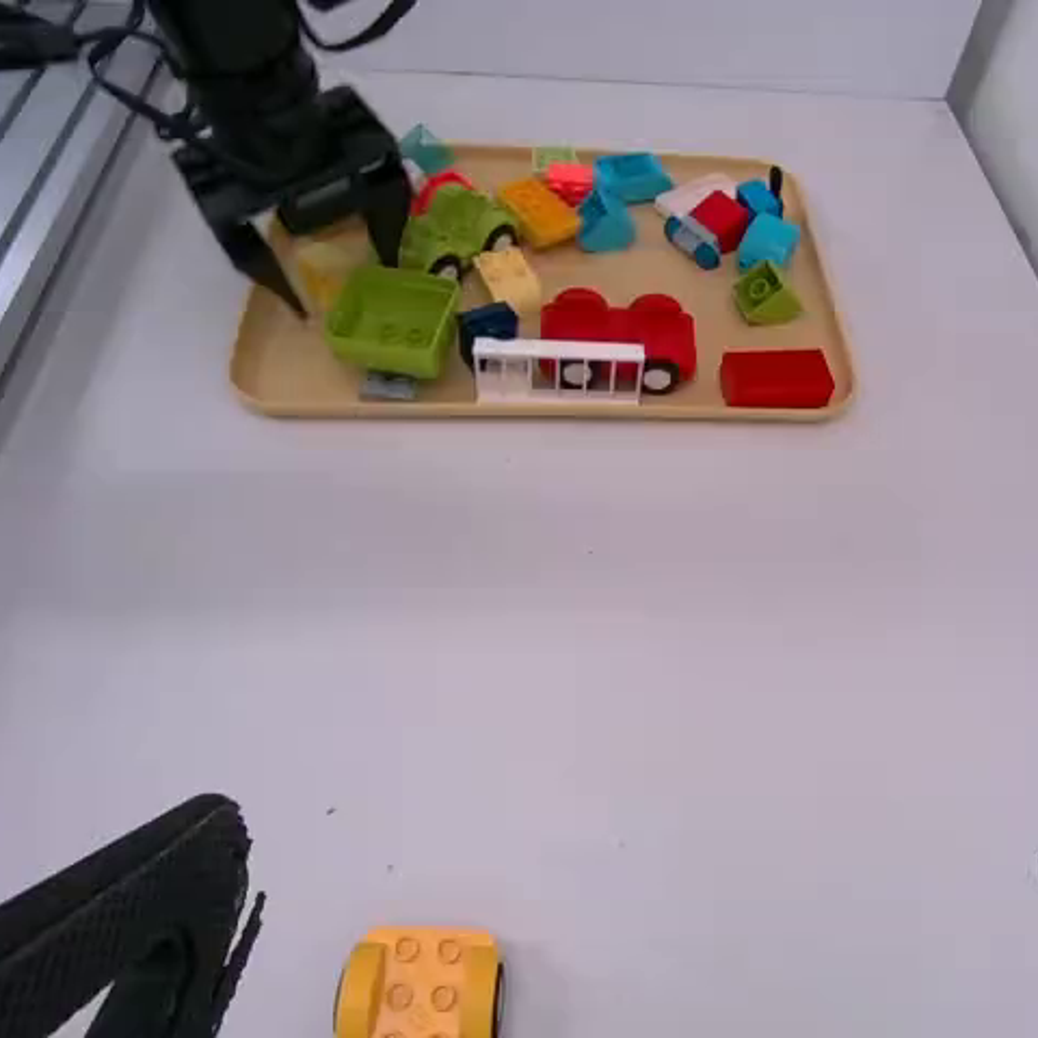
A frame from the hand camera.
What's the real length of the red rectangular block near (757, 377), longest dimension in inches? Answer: About 2.7 inches.
